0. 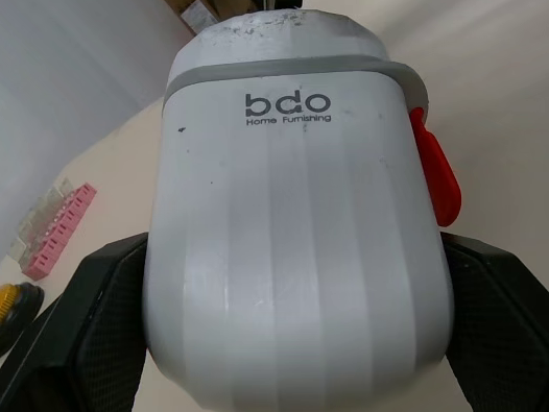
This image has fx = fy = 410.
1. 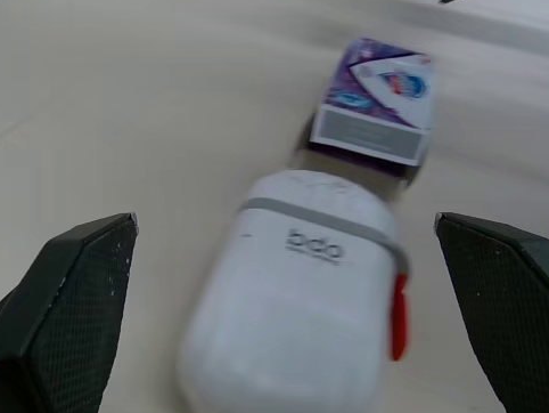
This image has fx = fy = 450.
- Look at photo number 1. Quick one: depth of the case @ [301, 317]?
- 13.1 cm
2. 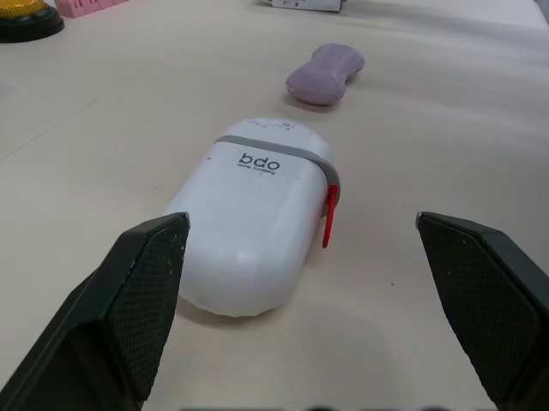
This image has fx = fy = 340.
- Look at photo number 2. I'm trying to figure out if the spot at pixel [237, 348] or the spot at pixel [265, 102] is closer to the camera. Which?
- The spot at pixel [237, 348]
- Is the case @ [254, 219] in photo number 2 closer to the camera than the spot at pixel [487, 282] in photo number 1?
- Nope
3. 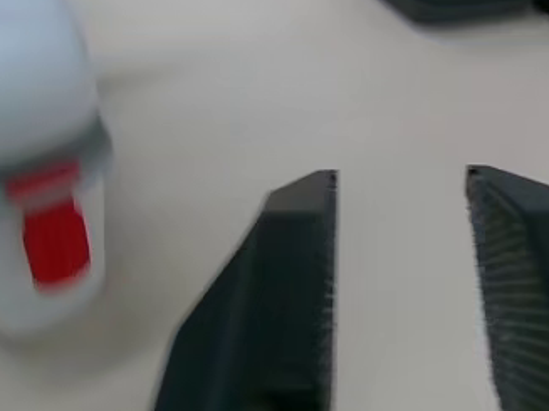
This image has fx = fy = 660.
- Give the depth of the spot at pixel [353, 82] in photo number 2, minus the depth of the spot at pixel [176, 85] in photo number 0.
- 19.2 cm
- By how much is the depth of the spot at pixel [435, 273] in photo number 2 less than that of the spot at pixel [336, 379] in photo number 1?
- 2.4 cm
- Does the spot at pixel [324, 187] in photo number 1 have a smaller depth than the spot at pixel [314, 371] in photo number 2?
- Nope
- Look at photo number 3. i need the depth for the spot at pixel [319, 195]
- 8.3 cm
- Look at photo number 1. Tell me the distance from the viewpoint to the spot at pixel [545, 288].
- 6.8 cm
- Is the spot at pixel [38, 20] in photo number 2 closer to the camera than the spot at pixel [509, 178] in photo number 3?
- Nope
